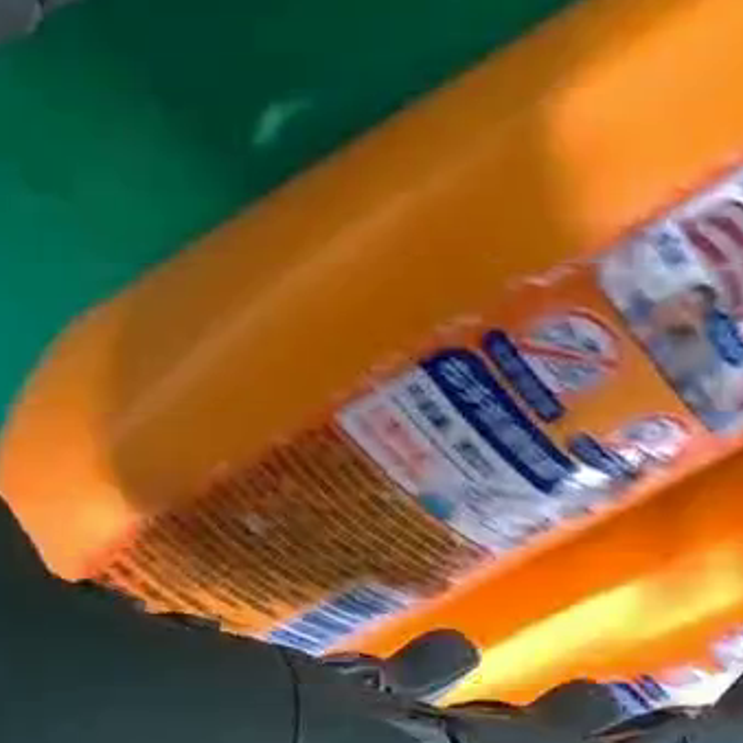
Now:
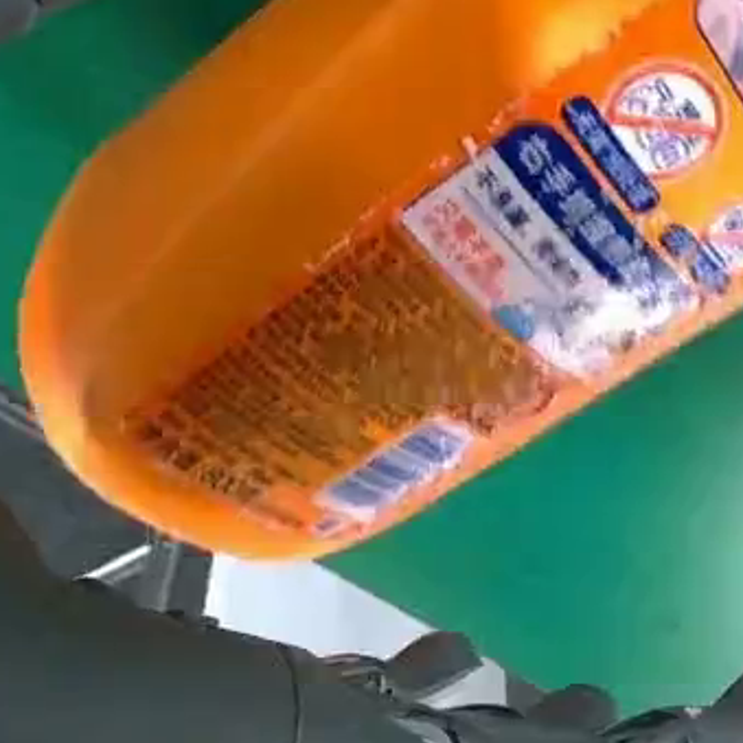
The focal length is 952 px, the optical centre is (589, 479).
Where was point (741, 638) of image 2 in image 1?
out of view
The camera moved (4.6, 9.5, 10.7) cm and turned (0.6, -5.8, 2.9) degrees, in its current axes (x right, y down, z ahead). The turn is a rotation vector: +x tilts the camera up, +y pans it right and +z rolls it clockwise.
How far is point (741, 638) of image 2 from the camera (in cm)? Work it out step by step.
Same point in image 1: out of view, so can't triangulate
Estimated depth ~ 38.5 cm
